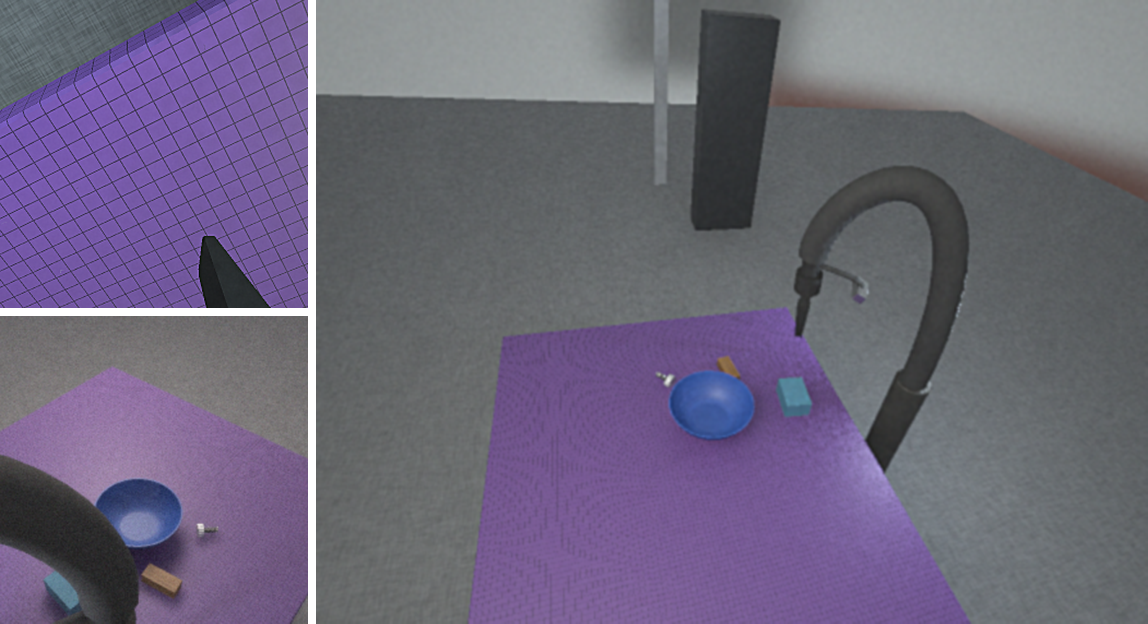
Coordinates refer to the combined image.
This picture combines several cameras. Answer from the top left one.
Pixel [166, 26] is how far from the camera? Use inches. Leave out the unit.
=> 8.6
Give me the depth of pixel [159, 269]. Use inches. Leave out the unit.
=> 10.3
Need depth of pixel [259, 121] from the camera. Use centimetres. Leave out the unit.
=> 22.9
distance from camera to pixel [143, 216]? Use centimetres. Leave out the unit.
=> 24.7
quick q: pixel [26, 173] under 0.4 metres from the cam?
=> Yes
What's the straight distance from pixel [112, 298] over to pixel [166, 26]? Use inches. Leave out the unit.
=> 5.7
